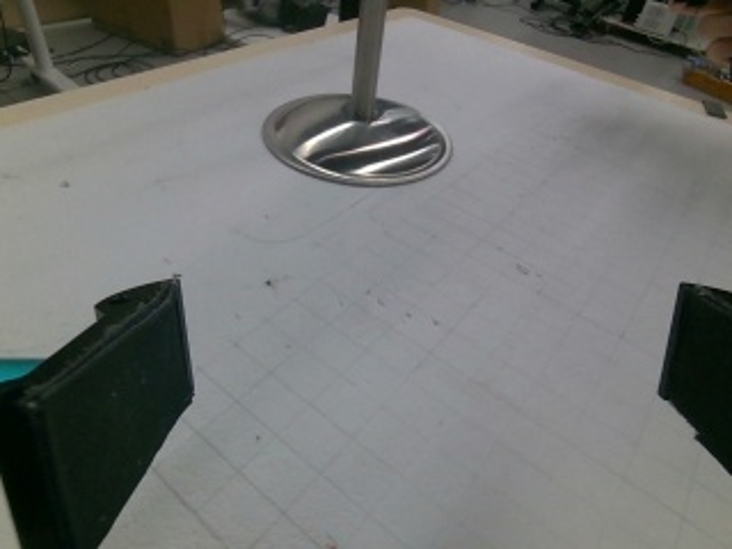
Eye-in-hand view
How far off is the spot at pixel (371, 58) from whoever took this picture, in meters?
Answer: 0.355 m.
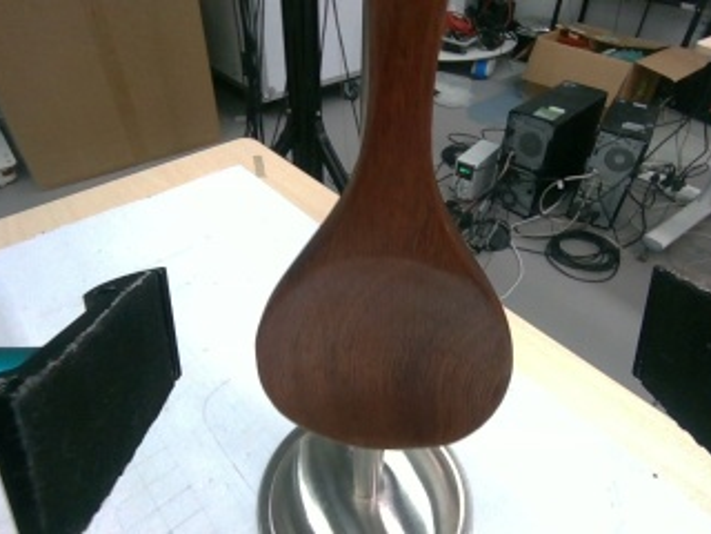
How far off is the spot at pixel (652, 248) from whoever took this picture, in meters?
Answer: 1.544 m.
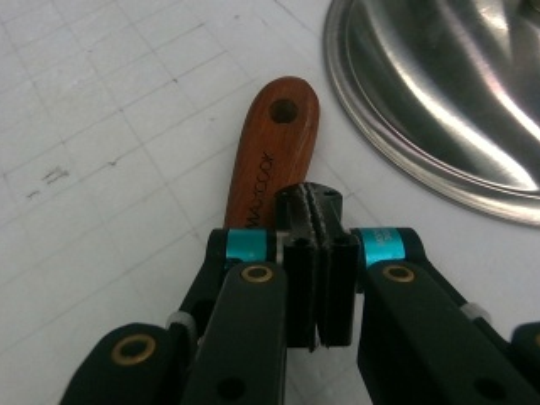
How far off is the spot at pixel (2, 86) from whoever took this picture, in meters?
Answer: 0.148 m.
